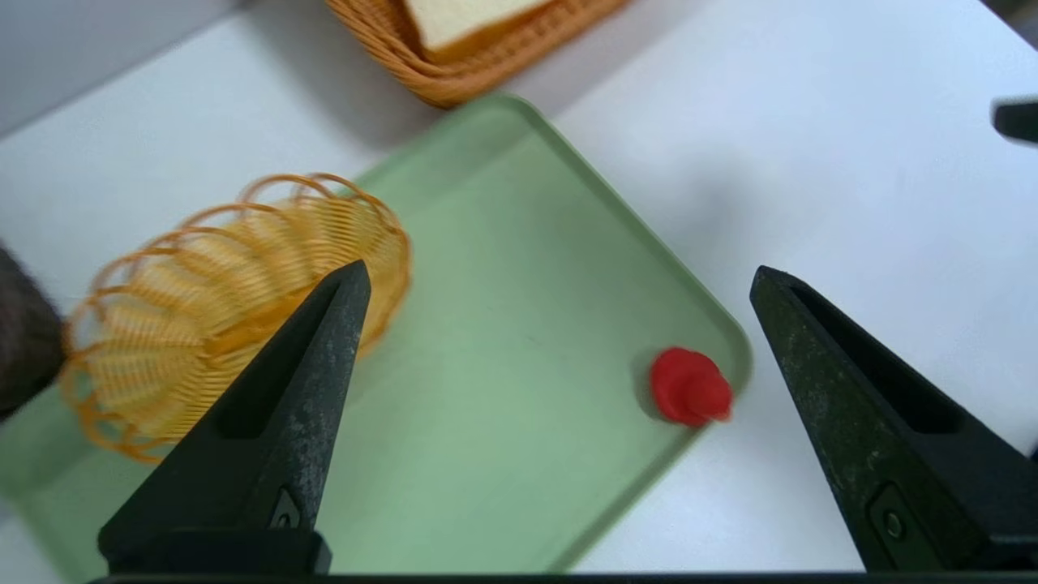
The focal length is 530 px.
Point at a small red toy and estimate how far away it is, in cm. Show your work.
Position in the image: (690, 386)
Edges: (682, 348), (699, 426)
Size in pixels = √((699 - 682)² + (426 - 348)²) = 80 px
Actual size ≈ 4.8 cm
Distance from the camera = focal length × actual size / size in pixels = 530 × 4.8 / 80 = 31.8 cm
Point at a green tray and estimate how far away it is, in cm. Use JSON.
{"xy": [506, 443], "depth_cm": 31.9}
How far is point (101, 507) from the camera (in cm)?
28.9
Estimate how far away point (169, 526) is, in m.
0.062
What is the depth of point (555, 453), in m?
0.320
